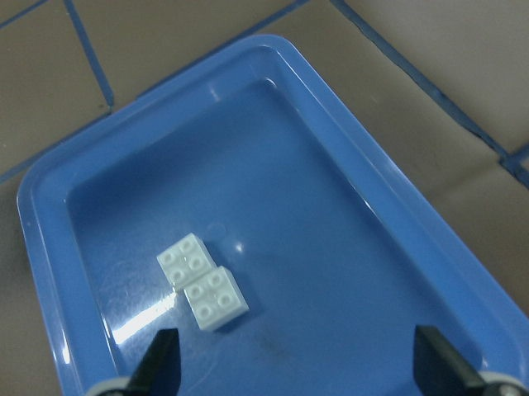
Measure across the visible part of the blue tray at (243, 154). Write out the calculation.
True size ~ 31.1 cm
Edges: (21, 216), (437, 214)
Size in the image = sqrt((437 - 21)**2 + (216 - 214)**2) = 416 px
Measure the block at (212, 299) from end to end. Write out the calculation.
True size ~ 3.4 cm
Edges: (192, 310), (238, 287)
Size in the image = sqrt((238 - 192)**2 + (310 - 287)**2) = 51 px
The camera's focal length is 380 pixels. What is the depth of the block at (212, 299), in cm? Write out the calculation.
Distance from the camera = focal length * true size / size in the image = 380 * 3.4 / 51 = 25.3 cm
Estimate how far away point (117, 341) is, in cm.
28.1
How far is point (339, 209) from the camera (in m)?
0.282
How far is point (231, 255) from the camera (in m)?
0.287
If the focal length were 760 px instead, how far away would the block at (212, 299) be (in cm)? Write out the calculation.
Distance from the camera = focal length * true size / size in the image = 760 * 3.4 / 51 = 50.7 cm
